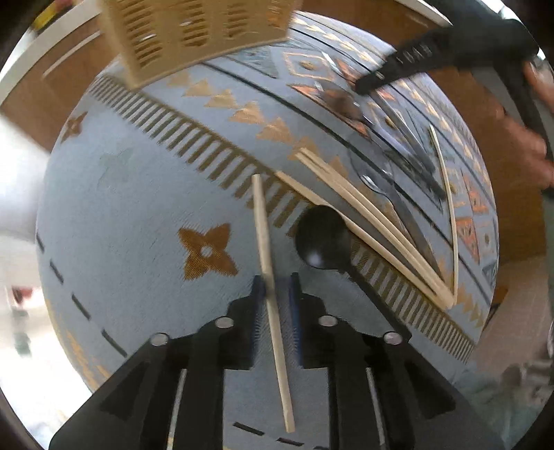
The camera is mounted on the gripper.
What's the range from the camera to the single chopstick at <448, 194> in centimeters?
17.5
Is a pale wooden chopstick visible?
yes
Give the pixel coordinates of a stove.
no stove visible
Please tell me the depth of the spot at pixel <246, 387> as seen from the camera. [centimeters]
11.7
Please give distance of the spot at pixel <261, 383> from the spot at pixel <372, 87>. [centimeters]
26.0
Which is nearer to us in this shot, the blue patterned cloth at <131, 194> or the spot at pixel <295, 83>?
blue patterned cloth at <131, 194>
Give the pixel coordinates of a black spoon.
<322, 239>
